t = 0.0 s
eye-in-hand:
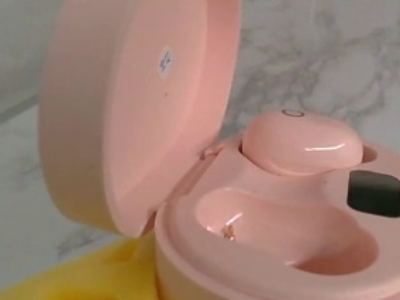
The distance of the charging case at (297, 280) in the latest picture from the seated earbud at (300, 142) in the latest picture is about 1.3 in.
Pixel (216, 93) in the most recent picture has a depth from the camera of 4.1 in.
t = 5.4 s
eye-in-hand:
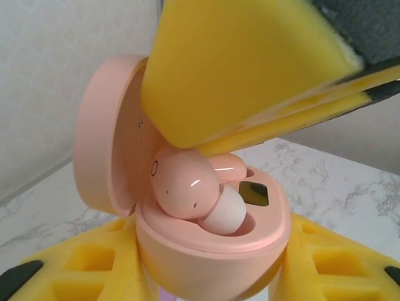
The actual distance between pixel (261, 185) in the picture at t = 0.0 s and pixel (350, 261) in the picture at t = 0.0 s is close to 0.7 in.
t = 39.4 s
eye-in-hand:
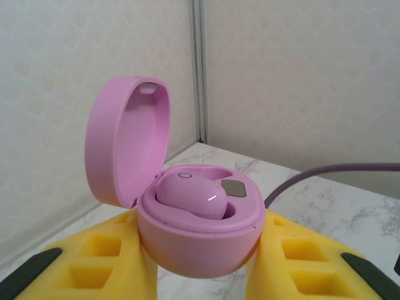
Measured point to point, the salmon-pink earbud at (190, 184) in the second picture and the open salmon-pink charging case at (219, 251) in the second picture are 0.6 in apart.
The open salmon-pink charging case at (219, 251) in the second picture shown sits 2.6 in from the camera.
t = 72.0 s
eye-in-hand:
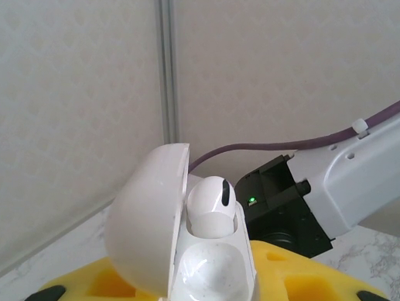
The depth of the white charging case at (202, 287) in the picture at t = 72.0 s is 2.6 in.
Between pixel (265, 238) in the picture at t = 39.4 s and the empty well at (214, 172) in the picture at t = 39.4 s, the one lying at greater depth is the empty well at (214, 172) in the picture at t = 39.4 s.
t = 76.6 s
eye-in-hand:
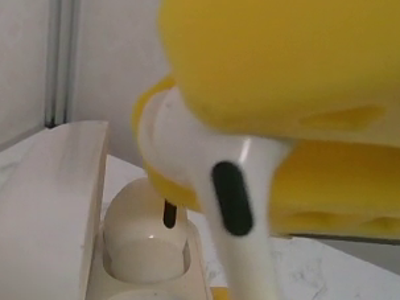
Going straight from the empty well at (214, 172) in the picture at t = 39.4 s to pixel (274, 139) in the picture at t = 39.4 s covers 27.7 in.
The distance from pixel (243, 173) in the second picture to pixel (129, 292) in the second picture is 1.9 in.
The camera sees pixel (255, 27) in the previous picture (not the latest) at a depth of 26.9 in.
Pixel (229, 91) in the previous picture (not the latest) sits 30.6 in from the camera.
